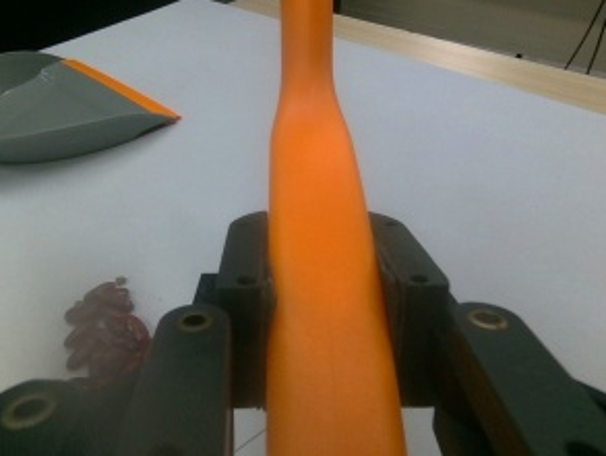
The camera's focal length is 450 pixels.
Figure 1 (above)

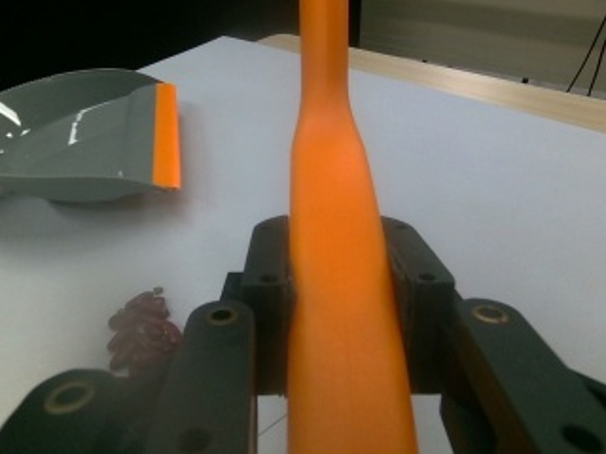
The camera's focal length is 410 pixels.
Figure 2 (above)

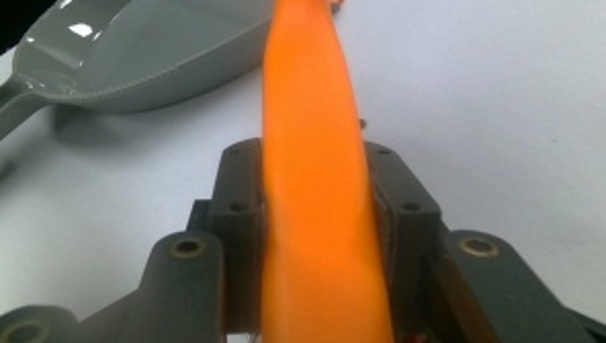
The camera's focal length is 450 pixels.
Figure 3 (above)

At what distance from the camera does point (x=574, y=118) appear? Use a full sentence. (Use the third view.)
The camera sees point (x=574, y=118) at a depth of 15.6 cm.
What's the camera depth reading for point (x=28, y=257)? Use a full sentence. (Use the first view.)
Point (x=28, y=257) appears at a camera distance of 23.0 cm.
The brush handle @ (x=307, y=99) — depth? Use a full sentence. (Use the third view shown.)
The estimated depth of the brush handle @ (x=307, y=99) from the camera is 8.2 cm.
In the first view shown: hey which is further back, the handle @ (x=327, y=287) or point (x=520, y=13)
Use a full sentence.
Out of the handle @ (x=327, y=287) and point (x=520, y=13), the one further from the camera is point (x=520, y=13).
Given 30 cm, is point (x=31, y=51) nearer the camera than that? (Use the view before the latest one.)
No
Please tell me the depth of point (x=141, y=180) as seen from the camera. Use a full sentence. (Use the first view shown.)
From the lens, point (x=141, y=180) is about 27.7 cm away.
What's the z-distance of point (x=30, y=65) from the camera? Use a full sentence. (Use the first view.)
The photo places point (x=30, y=65) at a depth of 38.6 cm.
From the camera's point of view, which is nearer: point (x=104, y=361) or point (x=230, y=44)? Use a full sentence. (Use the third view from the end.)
From the camera's viewpoint, the closer of point (x=104, y=361) and point (x=230, y=44) is point (x=104, y=361).
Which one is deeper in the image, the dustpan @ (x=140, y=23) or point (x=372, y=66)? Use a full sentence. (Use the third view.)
Of point (x=372, y=66) and the dustpan @ (x=140, y=23), the one with the larger depth is the dustpan @ (x=140, y=23).
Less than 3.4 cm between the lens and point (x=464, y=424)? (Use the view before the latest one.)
No
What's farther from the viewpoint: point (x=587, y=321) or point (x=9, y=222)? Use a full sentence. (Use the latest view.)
Between point (x=587, y=321) and point (x=9, y=222), the more distant from the lens is point (x=9, y=222).
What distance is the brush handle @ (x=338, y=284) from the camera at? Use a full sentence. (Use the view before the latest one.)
The distance between the lens and the brush handle @ (x=338, y=284) is 8.5 cm.
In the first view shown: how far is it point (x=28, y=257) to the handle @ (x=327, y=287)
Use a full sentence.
The Euclidean distance from point (x=28, y=257) to the handle @ (x=327, y=287) measures 21.2 cm.
